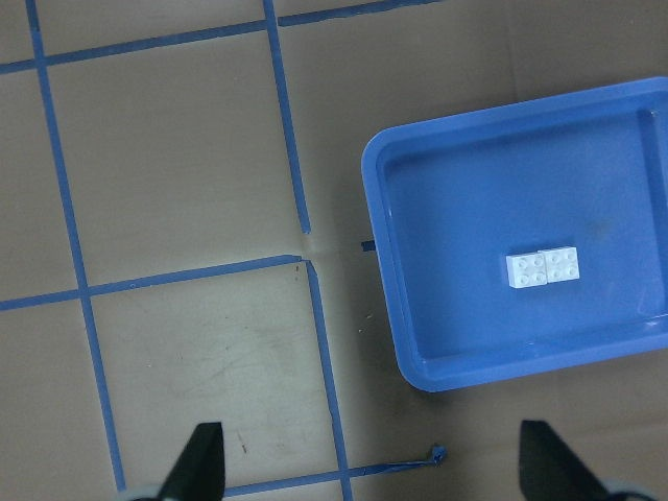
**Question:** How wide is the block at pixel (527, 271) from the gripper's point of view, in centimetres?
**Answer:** about 3.6 centimetres

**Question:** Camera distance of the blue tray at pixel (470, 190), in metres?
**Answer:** about 0.506 metres

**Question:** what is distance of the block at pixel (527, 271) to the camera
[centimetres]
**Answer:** about 49.2 centimetres

